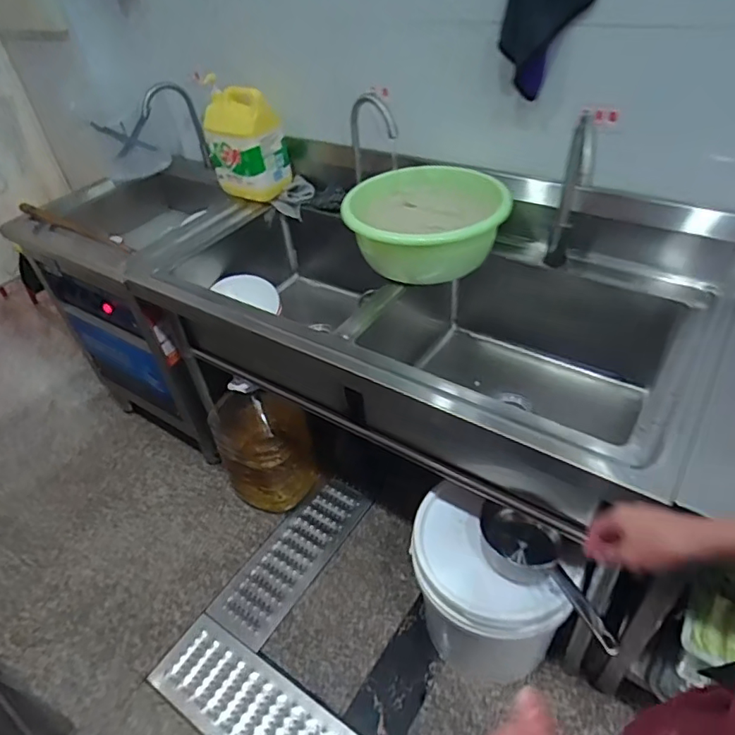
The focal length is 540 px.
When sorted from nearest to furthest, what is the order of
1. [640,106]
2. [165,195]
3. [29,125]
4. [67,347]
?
[640,106] < [165,195] < [29,125] < [67,347]

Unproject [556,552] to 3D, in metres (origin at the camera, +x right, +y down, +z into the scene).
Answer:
(0.372, 0.365, 1.061)

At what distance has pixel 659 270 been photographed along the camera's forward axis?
1.08m

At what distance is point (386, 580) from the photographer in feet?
4.82

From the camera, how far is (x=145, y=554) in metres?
1.61

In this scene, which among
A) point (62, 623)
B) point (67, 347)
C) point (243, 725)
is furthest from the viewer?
point (67, 347)

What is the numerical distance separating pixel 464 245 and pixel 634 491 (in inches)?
20.78

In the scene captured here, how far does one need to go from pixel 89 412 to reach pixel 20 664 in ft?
2.89

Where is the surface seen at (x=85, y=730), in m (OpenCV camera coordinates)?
(-0.658, 0.848, 1.257)

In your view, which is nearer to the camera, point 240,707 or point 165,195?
point 240,707

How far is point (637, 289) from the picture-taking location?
108.6 centimetres

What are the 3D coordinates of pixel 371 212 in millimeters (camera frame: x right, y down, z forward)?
(8, -312, 1084)

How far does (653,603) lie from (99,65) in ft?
7.04

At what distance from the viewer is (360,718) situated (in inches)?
48.68

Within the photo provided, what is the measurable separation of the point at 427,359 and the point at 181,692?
99.9 centimetres

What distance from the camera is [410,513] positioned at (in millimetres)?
1614

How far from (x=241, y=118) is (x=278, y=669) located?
1.37 m

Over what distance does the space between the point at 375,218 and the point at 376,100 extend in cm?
26.9

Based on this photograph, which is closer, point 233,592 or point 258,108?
point 258,108

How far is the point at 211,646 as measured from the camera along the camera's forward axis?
1.38 meters

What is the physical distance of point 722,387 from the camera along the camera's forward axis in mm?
892

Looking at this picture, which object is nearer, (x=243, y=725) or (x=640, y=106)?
(x=640, y=106)

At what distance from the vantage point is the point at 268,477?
1.59 m
